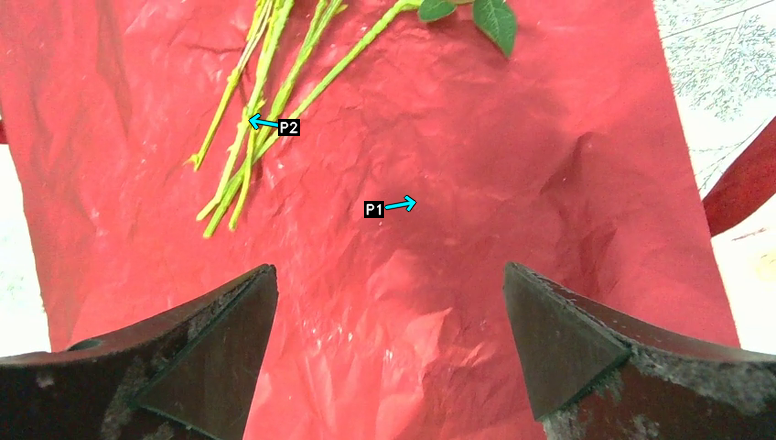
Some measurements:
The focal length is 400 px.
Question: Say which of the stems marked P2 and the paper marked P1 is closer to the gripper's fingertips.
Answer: The answer is the paper.

